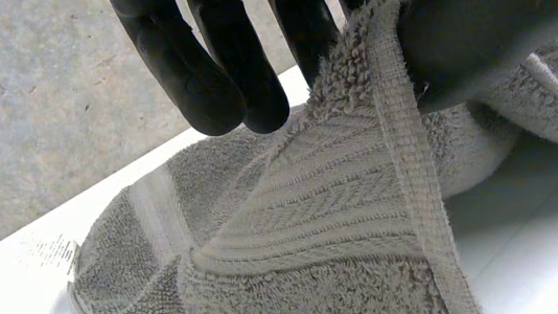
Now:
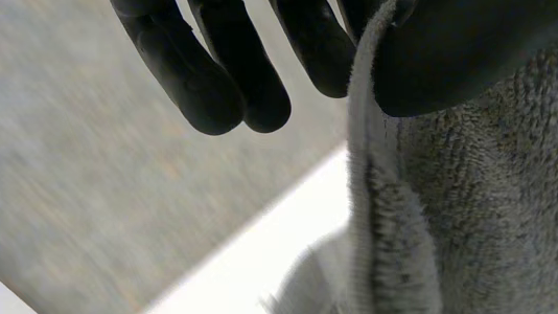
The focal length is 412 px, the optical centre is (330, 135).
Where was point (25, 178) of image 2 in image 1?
out of view
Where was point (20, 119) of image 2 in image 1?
out of view
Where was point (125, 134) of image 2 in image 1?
out of view
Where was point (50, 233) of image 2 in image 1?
out of view
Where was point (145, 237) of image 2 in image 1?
out of view
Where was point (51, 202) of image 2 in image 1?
out of view
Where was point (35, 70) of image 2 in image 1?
out of view
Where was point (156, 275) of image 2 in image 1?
out of view
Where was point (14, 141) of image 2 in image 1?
out of view
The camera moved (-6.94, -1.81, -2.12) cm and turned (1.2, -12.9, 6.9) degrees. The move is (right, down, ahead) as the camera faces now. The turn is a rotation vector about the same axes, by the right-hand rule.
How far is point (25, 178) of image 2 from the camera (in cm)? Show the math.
Match in image 1: out of view, so can't triangulate
Depth ~ 54.6 cm
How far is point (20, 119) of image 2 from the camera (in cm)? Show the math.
Match in image 1: out of view, so can't triangulate
Depth ~ 53.7 cm
